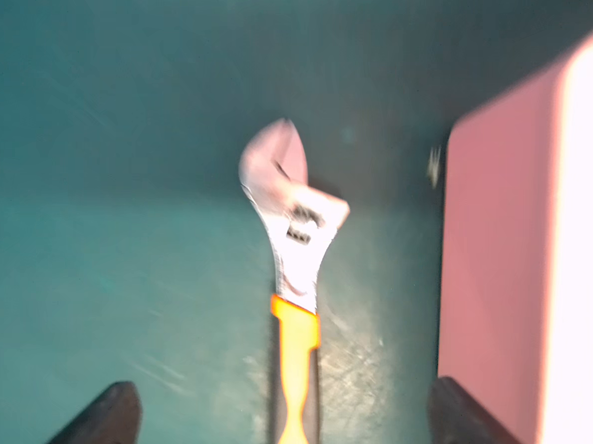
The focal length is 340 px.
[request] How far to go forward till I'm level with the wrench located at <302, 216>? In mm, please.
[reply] 87 mm
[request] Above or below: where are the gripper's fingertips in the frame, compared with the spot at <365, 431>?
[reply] above
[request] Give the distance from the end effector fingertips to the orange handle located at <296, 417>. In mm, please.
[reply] 115 mm
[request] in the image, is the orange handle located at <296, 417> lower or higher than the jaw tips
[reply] lower
